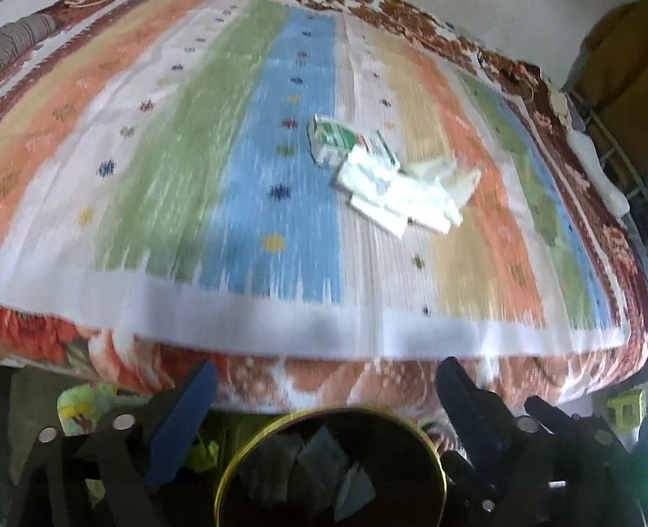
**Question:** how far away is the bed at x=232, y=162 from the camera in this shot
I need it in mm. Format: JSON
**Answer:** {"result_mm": 293}

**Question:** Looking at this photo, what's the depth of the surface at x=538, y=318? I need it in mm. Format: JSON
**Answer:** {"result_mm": 343}

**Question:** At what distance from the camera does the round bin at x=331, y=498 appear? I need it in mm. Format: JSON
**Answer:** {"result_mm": 334}

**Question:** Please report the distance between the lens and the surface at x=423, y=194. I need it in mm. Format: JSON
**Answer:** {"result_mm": 309}

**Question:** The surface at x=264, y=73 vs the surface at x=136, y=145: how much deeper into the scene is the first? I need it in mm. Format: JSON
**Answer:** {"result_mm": 130}

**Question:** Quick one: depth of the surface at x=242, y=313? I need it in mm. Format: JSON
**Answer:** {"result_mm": 226}

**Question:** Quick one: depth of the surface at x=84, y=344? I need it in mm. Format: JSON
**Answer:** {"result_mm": 180}

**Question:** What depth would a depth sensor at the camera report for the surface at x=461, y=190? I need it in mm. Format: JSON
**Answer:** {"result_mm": 311}

